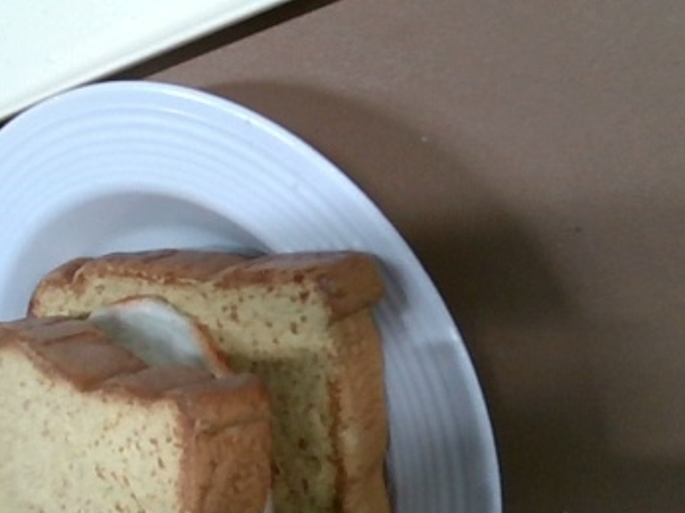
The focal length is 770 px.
Q1. Of the plate at (202, 176) and the slice at (113, 472), which lies nearer to the camera? Answer in JSON.
A1. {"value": "slice"}

Q2. Which is the more distant of the spot at pixel (117, 484) and the spot at pixel (393, 214)? Answer in JSON.
A2. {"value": "spot at pixel (393, 214)"}

Q3. What depth does the camera see the spot at pixel (10, 379) at, in m? Answer in JSON.
A3. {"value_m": 0.184}

Q4. Of the spot at pixel (680, 85) and the spot at pixel (310, 62), which sits deeper in the scene? Answer in JSON.
A4. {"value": "spot at pixel (310, 62)"}

